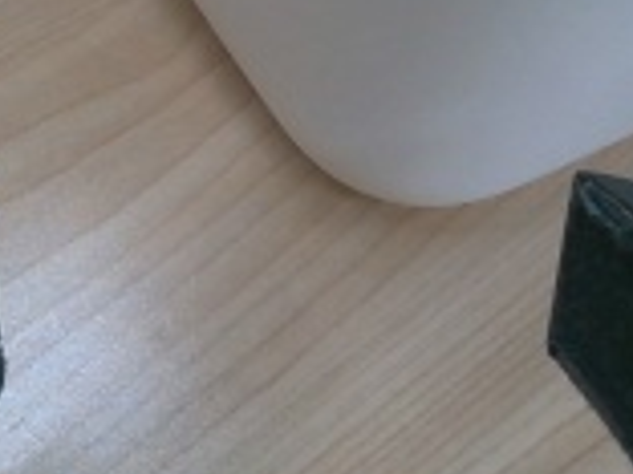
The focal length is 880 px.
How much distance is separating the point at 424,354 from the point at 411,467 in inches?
0.88

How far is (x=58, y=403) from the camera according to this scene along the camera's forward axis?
0.150 m

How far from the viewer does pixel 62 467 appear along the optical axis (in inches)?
5.75

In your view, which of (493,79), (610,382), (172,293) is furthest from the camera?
(172,293)

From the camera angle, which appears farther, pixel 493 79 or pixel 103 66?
pixel 103 66

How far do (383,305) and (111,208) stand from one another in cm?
5.7

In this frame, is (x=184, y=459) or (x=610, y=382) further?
(x=184, y=459)

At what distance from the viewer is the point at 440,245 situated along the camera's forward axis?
185 mm

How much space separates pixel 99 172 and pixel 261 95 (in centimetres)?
3.6

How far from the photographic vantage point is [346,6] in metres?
0.139

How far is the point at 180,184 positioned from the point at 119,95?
0.96 inches

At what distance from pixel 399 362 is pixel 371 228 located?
0.029 metres

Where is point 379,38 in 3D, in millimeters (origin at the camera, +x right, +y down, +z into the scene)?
(9, -31, 140)

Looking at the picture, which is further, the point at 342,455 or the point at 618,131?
the point at 618,131

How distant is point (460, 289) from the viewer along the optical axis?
0.181m

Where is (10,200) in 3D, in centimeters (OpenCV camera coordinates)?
(-5.9, -0.7, 16.5)

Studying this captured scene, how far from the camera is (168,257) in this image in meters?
0.168

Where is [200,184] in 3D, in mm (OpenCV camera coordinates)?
(-24, -11, 177)

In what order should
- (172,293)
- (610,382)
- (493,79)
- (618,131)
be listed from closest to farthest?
1. (610,382)
2. (493,79)
3. (172,293)
4. (618,131)

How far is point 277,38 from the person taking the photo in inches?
6.34

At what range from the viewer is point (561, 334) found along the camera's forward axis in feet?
0.379

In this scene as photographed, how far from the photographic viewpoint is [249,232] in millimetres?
175

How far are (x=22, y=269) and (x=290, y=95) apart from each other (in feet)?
0.197
